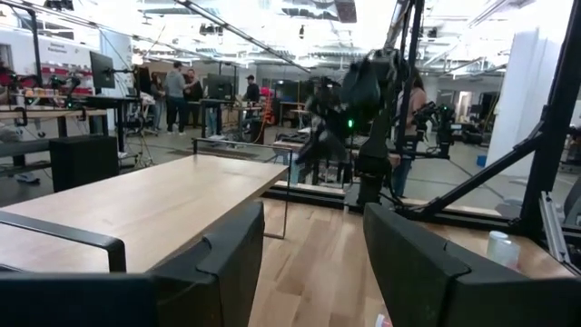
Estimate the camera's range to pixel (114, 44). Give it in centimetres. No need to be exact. Somewhere near 430 cm.
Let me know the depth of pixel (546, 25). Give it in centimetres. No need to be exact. It's 345 cm away.
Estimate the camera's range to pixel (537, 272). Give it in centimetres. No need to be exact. I'd say 51 cm.
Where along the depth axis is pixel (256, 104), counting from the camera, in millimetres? It's roughly 4540 mm from the lens.
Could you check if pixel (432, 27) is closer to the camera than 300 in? yes
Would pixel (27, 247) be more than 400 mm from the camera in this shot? no
